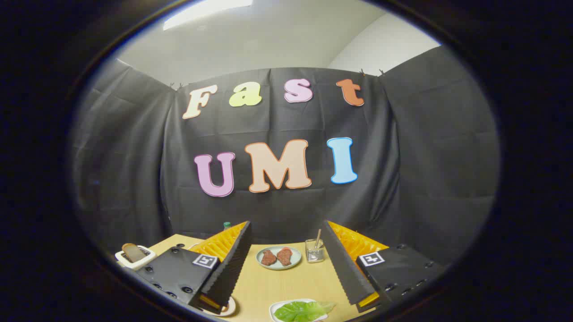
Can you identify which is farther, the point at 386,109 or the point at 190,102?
the point at 190,102

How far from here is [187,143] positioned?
2.708ft

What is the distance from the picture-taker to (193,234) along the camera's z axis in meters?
0.757

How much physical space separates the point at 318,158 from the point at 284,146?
0.212 metres

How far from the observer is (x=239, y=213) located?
81.6cm

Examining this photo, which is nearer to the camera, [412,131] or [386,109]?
[412,131]

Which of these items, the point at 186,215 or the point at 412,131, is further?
the point at 186,215

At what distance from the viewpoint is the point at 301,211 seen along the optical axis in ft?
2.672

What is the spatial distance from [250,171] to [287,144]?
0.273 metres

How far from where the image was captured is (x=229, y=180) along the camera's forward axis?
2.718 ft

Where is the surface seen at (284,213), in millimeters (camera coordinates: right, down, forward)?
(-32, 312, 815)

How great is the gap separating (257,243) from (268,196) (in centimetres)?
37.5

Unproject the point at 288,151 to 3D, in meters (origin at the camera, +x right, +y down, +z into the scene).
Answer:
(-0.008, -0.100, 0.824)

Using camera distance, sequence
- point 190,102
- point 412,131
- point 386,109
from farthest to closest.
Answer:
1. point 190,102
2. point 386,109
3. point 412,131

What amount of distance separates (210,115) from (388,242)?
64.77 inches

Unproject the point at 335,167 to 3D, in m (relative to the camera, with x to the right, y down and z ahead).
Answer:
(0.257, 0.004, 0.819)

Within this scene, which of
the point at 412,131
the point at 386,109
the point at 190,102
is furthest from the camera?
the point at 190,102

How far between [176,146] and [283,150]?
0.783m

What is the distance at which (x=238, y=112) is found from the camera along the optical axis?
0.832 meters

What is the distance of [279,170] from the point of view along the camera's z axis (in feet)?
2.704

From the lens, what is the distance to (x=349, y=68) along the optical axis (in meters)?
1.033

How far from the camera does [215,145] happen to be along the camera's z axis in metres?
0.831

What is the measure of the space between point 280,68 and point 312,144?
0.695 metres
